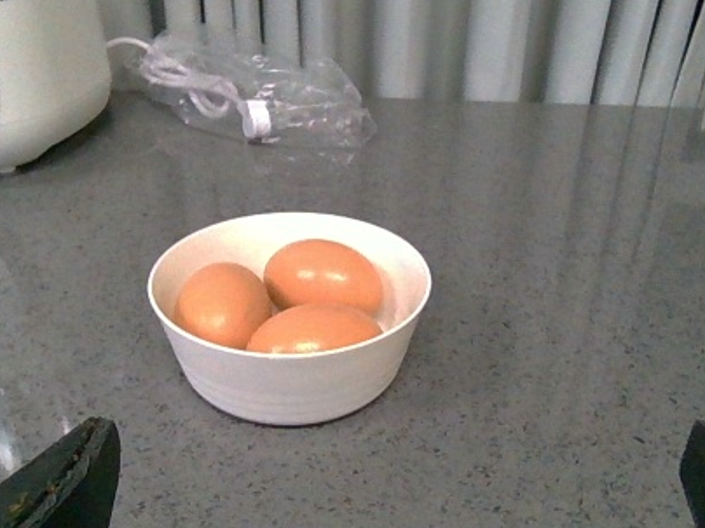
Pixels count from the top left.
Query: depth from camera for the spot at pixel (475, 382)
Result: 12.1 inches
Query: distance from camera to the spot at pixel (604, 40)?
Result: 27.4 inches
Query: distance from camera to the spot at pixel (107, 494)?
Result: 3.7 inches
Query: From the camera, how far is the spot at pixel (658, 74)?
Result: 27.4 inches
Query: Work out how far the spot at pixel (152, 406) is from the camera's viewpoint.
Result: 11.3 inches
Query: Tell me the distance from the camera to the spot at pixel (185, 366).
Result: 10.8 inches
